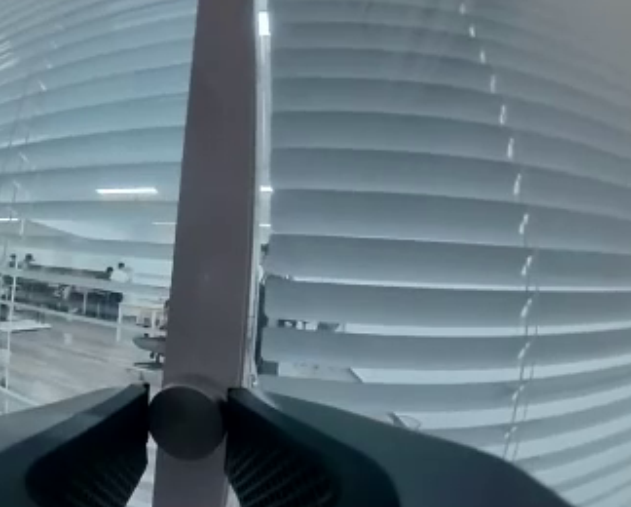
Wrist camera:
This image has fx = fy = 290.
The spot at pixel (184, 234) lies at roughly 10.4 centimeters from the camera.
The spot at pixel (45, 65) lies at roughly 15.5 centimeters from the camera.
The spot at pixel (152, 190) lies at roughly 15.4 centimeters from the camera.
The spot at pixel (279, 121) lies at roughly 16.2 centimeters from the camera.
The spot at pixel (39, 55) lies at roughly 15.5 centimeters from the camera.
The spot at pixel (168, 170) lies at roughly 15.7 centimeters from the camera.
